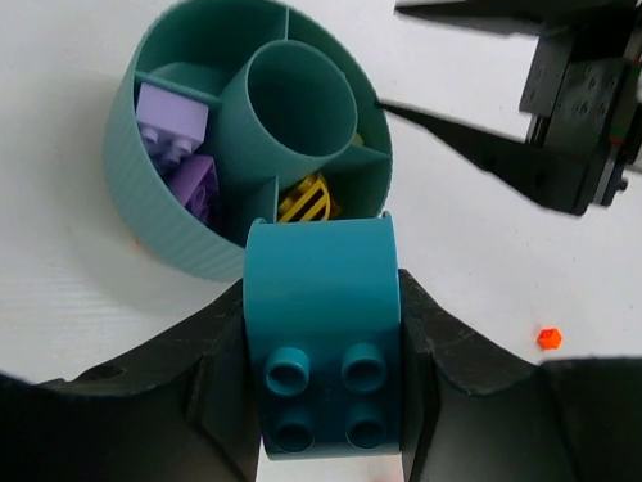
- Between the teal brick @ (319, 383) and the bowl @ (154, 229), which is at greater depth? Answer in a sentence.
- In terms of distance to the camera, between the teal brick @ (319, 383) and the bowl @ (154, 229) the larger belongs to the bowl.
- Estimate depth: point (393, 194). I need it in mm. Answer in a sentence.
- Looking through the camera, point (393, 194) is about 422 mm away.
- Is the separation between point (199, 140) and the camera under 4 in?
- no
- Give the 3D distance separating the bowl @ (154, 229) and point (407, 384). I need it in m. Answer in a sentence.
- The 3D distance between the bowl @ (154, 229) and point (407, 384) comes to 0.184 m.
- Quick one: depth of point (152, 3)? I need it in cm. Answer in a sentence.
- Measured from the camera, point (152, 3) is 34.2 cm away.
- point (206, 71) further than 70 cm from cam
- no
